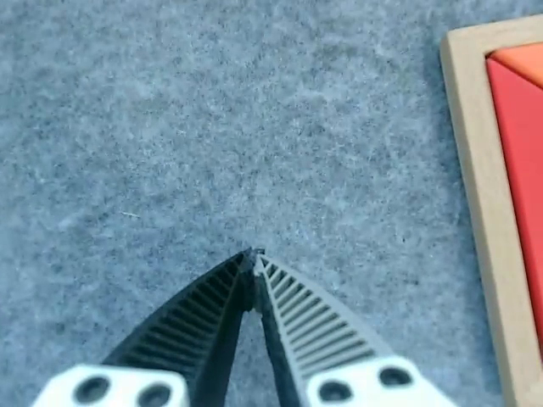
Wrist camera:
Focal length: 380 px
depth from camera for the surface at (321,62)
around 136 mm
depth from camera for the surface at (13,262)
around 141 mm
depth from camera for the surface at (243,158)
around 136 mm
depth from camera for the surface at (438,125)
around 130 mm
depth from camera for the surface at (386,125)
around 132 mm
